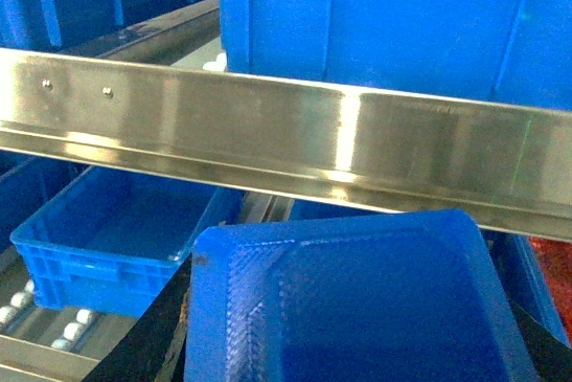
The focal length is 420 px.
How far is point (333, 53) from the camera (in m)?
0.34
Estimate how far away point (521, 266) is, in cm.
72.4
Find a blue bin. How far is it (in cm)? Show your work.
Pixel: (369, 305)
Edge pixels: (190, 302), (507, 302)
Apparent size = 507 - 190 = 317 px
True size ≈ 4.9 cm
Depth = focal length * true size / apparent size = 420 * 4.9 / 317 = 6.5 cm
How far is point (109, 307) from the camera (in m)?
0.76
